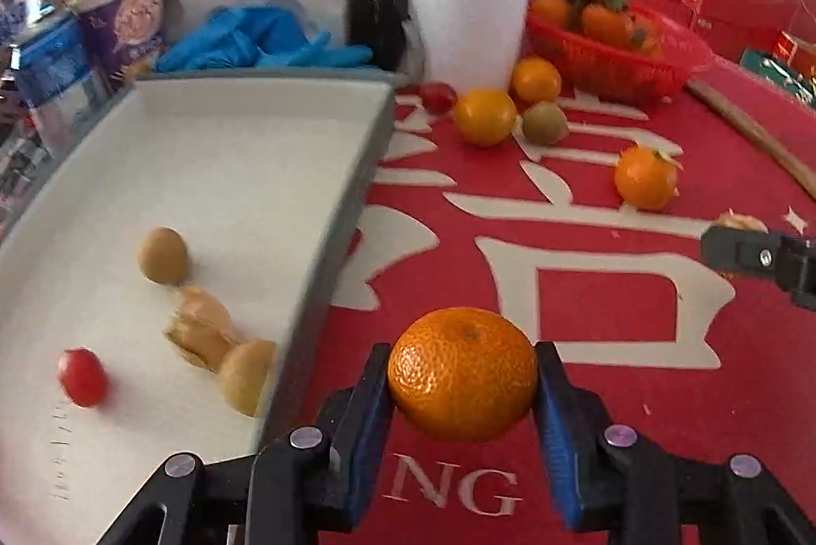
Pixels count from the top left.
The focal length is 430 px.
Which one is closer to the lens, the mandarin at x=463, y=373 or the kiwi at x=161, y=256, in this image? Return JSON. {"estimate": "mandarin"}
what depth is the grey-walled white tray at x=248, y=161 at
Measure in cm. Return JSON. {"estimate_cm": 22.7}
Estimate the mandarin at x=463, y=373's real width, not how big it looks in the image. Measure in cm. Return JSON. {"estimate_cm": 3.7}
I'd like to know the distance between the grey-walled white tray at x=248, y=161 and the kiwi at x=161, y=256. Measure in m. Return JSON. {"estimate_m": 0.091}
